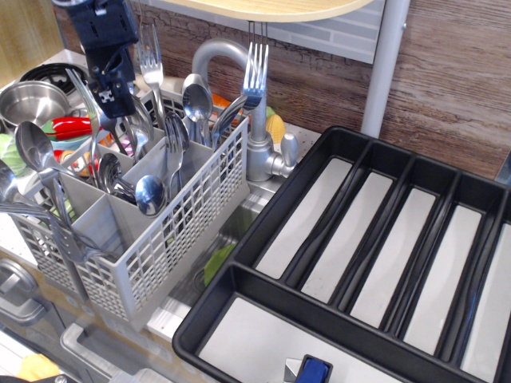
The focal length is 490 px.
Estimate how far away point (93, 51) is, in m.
0.412
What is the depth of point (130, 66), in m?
0.481
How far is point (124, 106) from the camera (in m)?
0.445
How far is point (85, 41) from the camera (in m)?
0.409
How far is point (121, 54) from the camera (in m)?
0.469
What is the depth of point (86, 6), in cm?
38.6
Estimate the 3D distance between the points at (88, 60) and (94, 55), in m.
0.007
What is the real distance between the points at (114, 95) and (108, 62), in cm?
3.2
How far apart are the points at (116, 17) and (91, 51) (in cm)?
3.8
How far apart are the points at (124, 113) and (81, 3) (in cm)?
10.5
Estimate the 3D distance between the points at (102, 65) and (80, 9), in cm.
4.5
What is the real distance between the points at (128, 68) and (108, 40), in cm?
7.1
